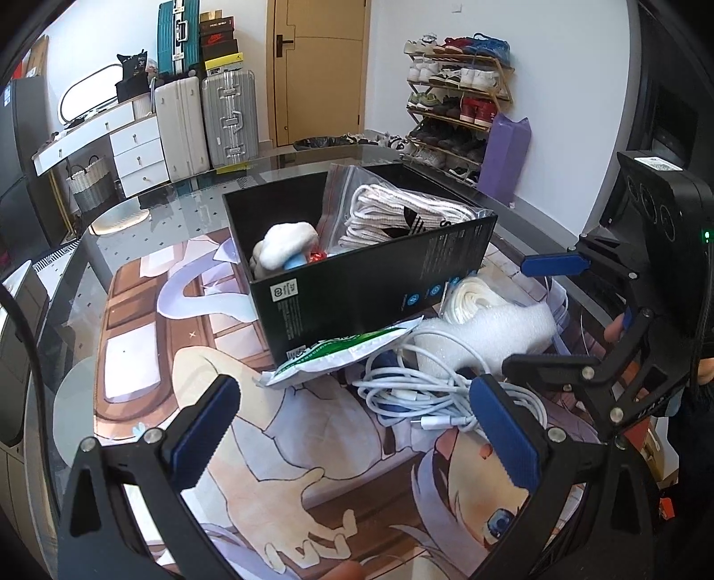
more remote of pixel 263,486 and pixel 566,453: pixel 263,486
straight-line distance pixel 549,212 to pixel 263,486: 1.71 meters
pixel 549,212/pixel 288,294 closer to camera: pixel 288,294
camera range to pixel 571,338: 0.19 meters
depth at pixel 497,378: 0.14 meters
